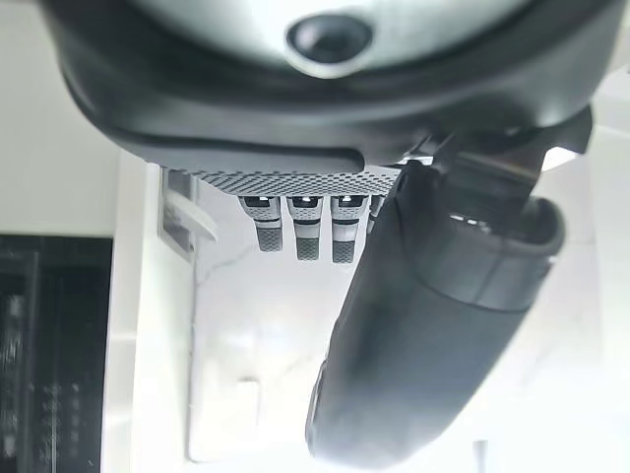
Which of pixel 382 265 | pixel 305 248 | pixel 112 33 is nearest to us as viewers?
pixel 112 33

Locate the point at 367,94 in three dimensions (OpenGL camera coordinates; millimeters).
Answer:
(6, 26, -50)

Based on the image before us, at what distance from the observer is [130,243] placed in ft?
1.492

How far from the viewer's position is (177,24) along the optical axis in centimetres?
4.5

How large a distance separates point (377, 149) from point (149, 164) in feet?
1.722

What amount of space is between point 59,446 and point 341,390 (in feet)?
1.943

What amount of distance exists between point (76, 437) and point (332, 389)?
22.55 inches

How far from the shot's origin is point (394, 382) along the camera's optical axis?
0.073 meters

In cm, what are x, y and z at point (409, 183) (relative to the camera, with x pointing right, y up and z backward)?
(1.6, 1.3, -6.0)

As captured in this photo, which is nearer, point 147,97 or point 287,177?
point 147,97

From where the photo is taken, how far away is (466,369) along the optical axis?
0.068 m

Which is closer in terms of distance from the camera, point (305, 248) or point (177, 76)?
point (177, 76)

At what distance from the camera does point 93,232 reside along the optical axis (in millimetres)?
468

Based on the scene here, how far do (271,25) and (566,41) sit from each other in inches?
1.66

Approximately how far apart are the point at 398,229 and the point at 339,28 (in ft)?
0.118

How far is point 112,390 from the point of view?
0.433 m

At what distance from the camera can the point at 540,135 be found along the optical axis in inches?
2.07

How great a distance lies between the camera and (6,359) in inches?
16.55

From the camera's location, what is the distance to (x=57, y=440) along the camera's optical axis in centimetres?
43.1

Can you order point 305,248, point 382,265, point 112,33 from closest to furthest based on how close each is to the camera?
point 112,33 < point 382,265 < point 305,248

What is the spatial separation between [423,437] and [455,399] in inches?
0.65

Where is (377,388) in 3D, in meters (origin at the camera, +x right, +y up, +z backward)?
(0.012, -0.035, -0.075)
